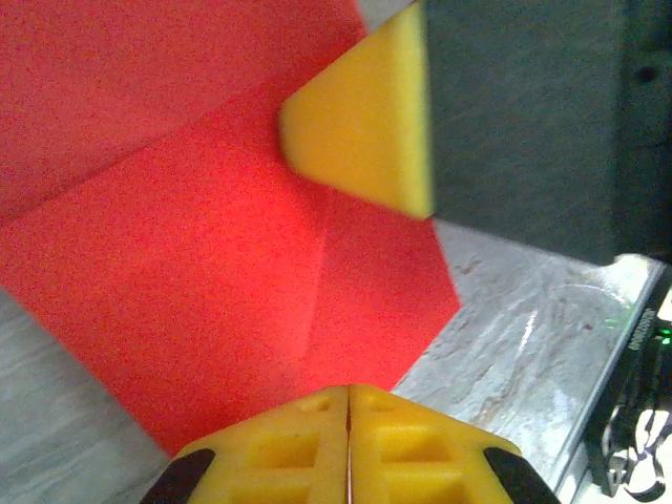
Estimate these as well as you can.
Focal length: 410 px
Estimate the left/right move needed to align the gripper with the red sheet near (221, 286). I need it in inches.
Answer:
1.1 left
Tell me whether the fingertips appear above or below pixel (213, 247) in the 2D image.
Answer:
below
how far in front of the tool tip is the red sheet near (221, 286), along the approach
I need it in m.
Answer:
0.010
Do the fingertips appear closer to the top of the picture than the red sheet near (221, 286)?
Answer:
no
